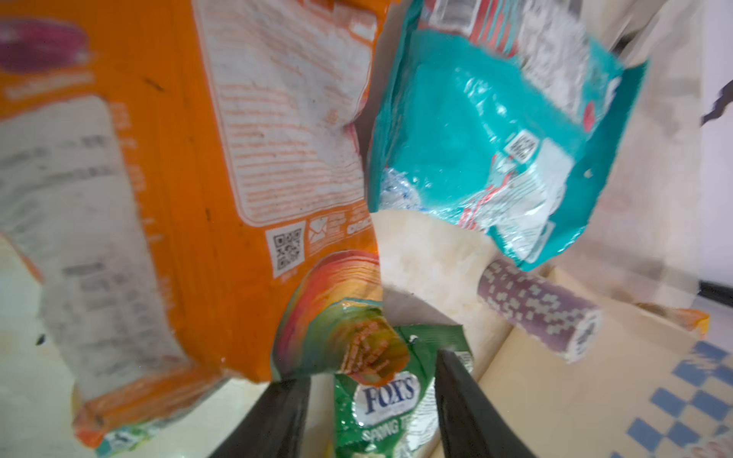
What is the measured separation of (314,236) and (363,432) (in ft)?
0.284

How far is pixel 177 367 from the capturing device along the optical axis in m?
0.062

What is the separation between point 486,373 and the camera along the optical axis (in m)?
0.236

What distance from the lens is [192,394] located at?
0.221ft

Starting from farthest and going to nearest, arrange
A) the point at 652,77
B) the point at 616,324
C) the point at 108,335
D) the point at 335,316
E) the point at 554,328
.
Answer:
the point at 652,77, the point at 616,324, the point at 554,328, the point at 335,316, the point at 108,335

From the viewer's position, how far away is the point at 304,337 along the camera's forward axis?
8.1 centimetres

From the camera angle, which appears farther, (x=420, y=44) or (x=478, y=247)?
(x=478, y=247)

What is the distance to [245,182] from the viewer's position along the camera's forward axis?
0.208 ft

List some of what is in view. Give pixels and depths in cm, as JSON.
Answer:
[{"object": "orange packet", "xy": [159, 199], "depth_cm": 5.6}, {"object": "small purple patterned cup", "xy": [535, 309], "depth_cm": 16.9}]

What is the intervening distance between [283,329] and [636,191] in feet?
1.370

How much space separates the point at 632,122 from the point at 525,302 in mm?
226

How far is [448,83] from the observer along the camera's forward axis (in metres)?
0.104

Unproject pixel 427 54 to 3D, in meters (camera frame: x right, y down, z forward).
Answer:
(0.022, -0.061, 0.103)

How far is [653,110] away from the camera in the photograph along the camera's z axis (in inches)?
10.59

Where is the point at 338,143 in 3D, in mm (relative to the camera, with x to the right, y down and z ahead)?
(-12, -25, 91)

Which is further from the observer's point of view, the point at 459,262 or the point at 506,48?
the point at 459,262

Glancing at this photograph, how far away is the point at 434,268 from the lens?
17.9cm

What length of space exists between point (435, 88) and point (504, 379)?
0.748ft
